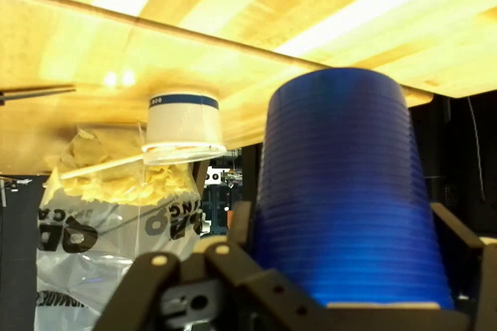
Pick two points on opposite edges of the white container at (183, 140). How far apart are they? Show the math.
Real span: about 8.0 cm
Edge pixels: (146, 131), (220, 122)
Span in pixels = sqrt((220 - 146)^2 + (131 - 122)^2) = 75 px
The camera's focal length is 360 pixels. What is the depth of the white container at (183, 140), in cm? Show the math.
Distance from the camera = focal length * real span / span in pixels = 360 * 8.0 / 75 = 38.4 cm
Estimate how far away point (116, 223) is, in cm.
55.3
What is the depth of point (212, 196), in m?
4.945
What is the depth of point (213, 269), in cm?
11.0
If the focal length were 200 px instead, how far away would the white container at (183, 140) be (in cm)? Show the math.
Distance from the camera = focal length * real span / span in pixels = 200 * 8.0 / 75 = 21.3 cm
